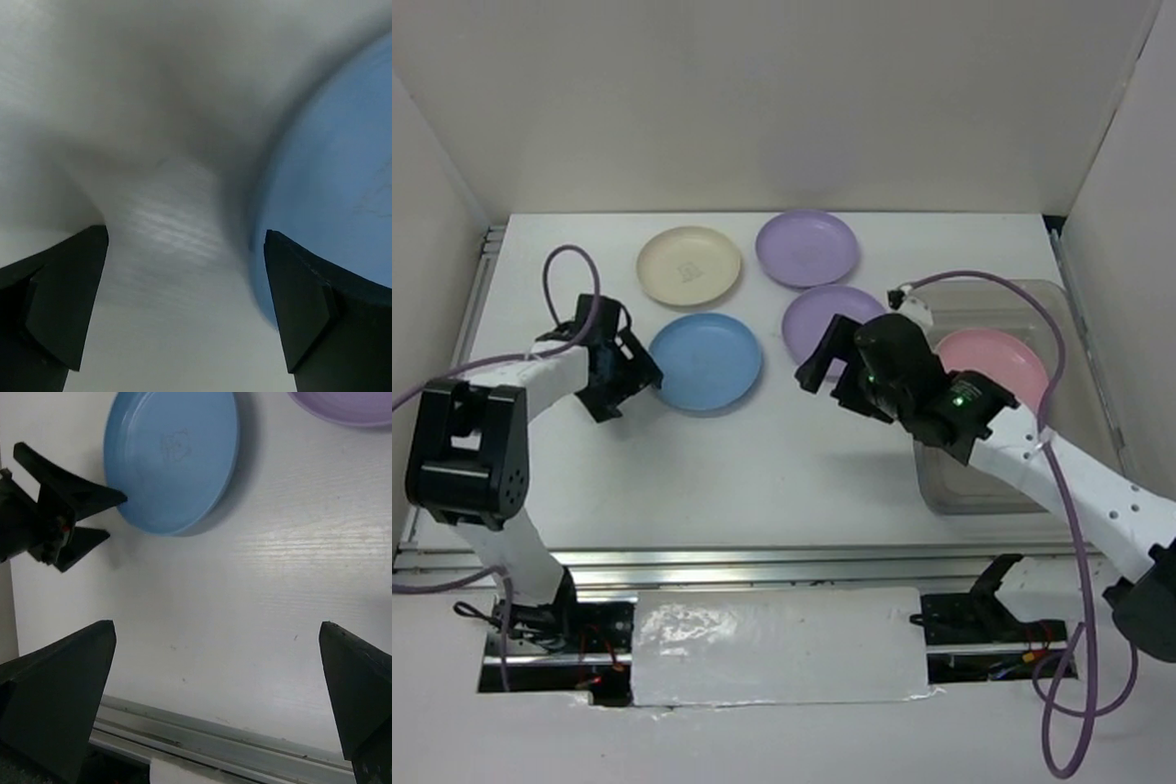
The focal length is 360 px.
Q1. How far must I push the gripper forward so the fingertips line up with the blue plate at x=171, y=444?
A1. About 0.309 m.

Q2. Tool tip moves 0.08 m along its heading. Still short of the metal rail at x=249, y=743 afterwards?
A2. Nope.

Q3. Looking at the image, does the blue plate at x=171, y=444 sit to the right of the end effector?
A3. Nope.

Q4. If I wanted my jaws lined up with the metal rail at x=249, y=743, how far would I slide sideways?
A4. 0.027 m to the right.

